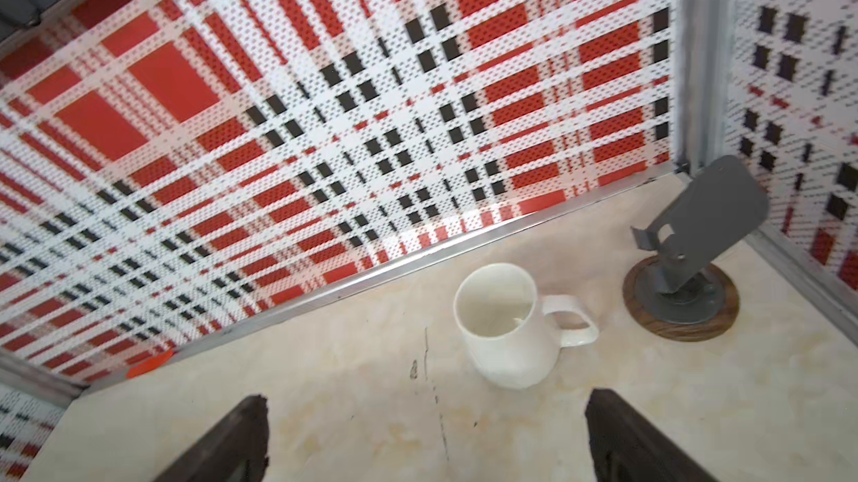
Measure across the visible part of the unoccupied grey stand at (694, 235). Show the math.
Actual size: about 15.7 cm
Edge pixels: (663, 336), (720, 157)
Size in the image = sqrt((720 - 663)^2 + (336 - 157)^2) = 188 px
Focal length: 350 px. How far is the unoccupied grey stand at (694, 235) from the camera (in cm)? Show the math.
Depth = focal length * actual size / size in the image = 350 * 15.7 / 188 = 29.2 cm
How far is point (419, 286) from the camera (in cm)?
50.3
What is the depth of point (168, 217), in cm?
52.0
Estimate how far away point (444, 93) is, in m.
0.439
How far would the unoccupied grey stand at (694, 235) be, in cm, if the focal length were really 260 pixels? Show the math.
Depth = focal length * actual size / size in the image = 260 * 15.7 / 188 = 21.7 cm
